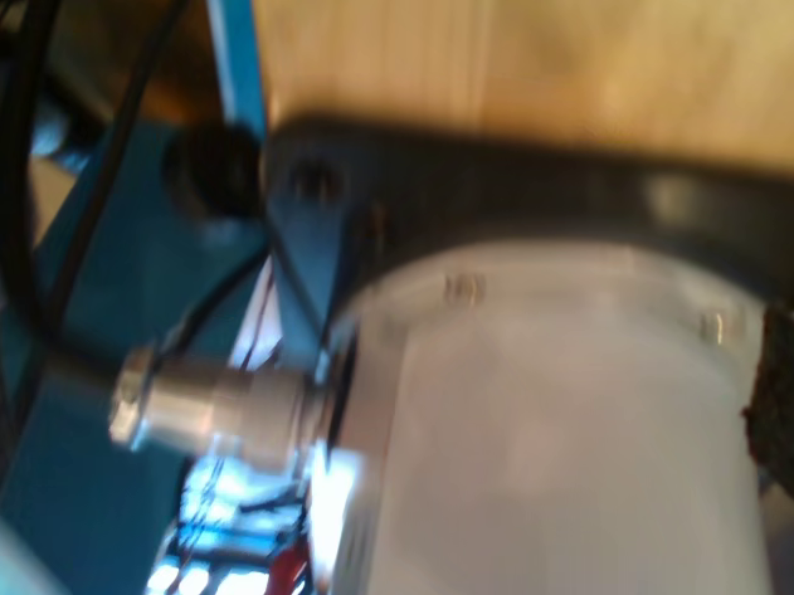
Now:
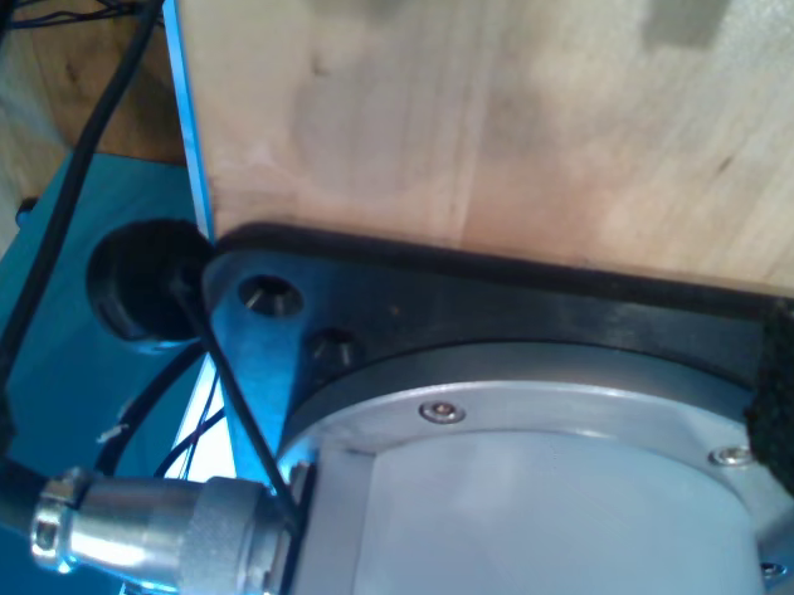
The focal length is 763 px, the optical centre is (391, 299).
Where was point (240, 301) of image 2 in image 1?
[291, 186]
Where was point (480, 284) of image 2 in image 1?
[495, 160]
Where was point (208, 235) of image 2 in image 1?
[261, 129]
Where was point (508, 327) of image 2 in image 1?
[522, 201]
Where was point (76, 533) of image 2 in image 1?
[154, 397]
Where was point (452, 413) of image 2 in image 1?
[475, 283]
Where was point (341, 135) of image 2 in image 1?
[374, 26]
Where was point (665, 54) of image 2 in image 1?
out of view
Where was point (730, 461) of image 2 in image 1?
[719, 324]
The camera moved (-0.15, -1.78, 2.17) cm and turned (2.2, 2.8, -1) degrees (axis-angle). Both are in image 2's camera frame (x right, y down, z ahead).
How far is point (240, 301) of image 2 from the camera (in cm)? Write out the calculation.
Match in image 1: (291, 186)
Lens distortion: small
Without the rotation = (291, 186) rotated by (-2.2, -2.8, 1) degrees = (255, 213)
Parallax in y = 213 - 301 = -88 px
Pixels from centre = 213 - 299 = -86 px
Depth = (focal length × move down - pixels from centre × move ahead) / parallax = (763 × (-1.78) - (-86) × 2.17) / (-88) = (-1358.14 - (-186.62)) / (-88) = -1171.52 / (-88) = 13.3 cm
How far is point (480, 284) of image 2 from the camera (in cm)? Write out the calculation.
Match in image 1: (495, 160)
Lens distortion: small
Without the rotation = (495, 160) rotated by (-2.2, -2.8, 1) degrees = (459, 192)
Parallax in y = 192 - 284 = -92 px
Pixels from centre = 192 - 299 = -107 px
Depth = (focal length × move down - pixels from centre × move ahead) / parallax = (763 × (-1.78) - (-107) × 2.17) / (-92) = (-1358.14 - (-232.19)) / (-92) = -1125.95 / (-92) = 12.2 cm
